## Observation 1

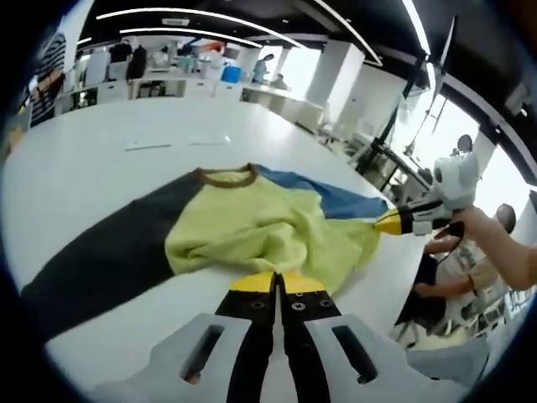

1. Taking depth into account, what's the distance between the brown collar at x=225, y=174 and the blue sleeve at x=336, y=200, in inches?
Roughly 10.4 inches.
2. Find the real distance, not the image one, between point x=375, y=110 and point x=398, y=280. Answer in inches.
Roughly 174.3 inches.
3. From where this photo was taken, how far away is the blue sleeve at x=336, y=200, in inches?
Roughly 16.4 inches.
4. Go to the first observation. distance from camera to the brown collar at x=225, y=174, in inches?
Roughly 13.6 inches.
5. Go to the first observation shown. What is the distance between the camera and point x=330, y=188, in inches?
Roughly 17.6 inches.
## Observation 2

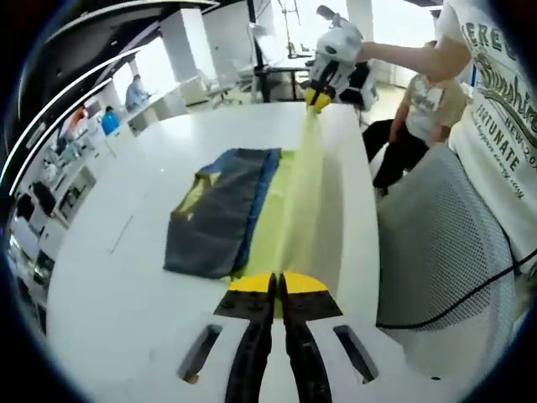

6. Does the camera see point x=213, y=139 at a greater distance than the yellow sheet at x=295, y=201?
Yes.
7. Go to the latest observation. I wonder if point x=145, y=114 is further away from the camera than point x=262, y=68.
Yes.
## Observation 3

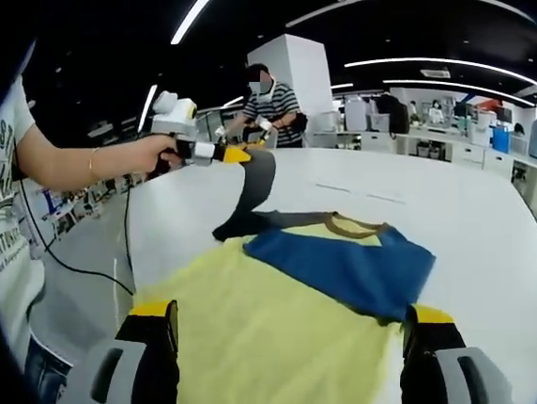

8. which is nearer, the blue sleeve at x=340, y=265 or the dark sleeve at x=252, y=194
The blue sleeve.
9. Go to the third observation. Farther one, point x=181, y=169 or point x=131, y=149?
Point x=181, y=169.
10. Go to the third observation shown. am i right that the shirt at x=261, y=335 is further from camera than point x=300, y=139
No.
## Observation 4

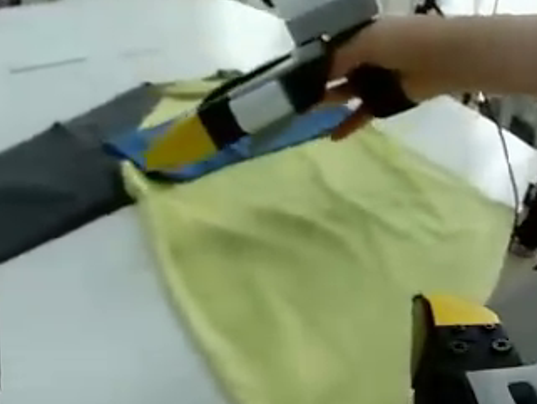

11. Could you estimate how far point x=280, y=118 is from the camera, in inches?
Roughly 9.0 inches.
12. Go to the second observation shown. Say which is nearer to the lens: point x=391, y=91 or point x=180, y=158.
Point x=180, y=158.
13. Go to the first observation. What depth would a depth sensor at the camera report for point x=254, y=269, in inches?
Roughly 8.4 inches.
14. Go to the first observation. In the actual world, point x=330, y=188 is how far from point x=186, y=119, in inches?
Roughly 20.5 inches.
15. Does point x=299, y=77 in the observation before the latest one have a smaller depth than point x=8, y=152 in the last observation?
No.
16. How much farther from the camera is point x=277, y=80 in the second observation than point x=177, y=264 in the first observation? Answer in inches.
76.7 inches.
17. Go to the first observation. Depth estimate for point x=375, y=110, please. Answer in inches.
Roughly 134.6 inches.
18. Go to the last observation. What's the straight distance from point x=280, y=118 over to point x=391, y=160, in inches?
Roughly 8.4 inches.
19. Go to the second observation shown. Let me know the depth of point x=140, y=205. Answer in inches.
Roughly 15.2 inches.
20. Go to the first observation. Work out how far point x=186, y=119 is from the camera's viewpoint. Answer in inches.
Roughly 20.6 inches.
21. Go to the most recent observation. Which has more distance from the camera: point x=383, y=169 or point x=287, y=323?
Point x=383, y=169.
